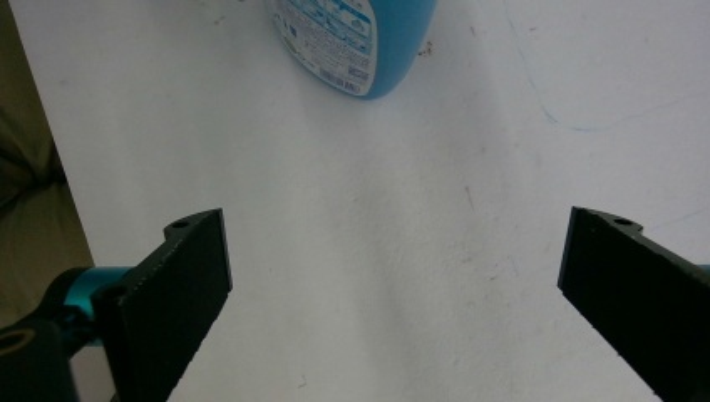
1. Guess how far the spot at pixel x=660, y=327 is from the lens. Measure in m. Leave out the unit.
0.069
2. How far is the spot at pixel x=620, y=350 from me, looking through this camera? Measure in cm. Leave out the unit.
7.9
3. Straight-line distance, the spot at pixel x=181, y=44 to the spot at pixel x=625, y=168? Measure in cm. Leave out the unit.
29.6
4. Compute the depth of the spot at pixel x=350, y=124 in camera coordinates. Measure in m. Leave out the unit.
0.231
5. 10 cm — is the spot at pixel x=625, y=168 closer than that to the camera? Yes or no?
No
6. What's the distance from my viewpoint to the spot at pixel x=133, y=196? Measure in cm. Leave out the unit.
22.9
